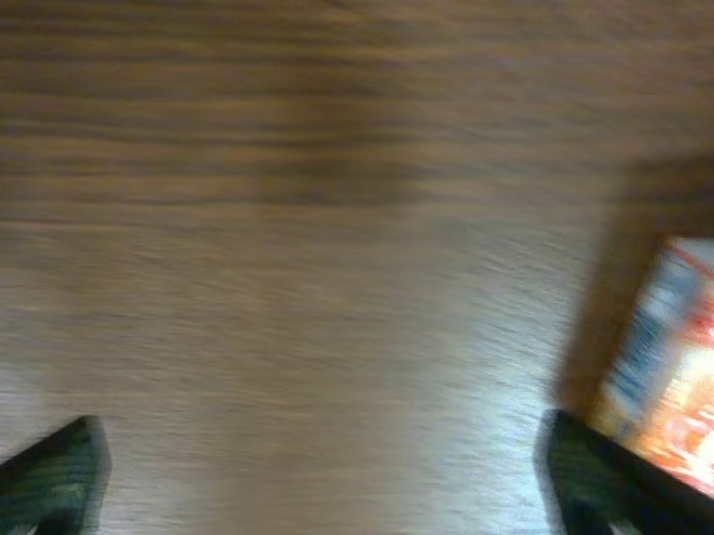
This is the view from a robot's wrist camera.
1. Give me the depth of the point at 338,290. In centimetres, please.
13.0 centimetres
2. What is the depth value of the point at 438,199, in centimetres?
12.1 centimetres
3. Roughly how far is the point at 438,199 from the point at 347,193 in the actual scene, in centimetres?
2.3 centimetres
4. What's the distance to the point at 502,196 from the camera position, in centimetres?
12.2 centimetres
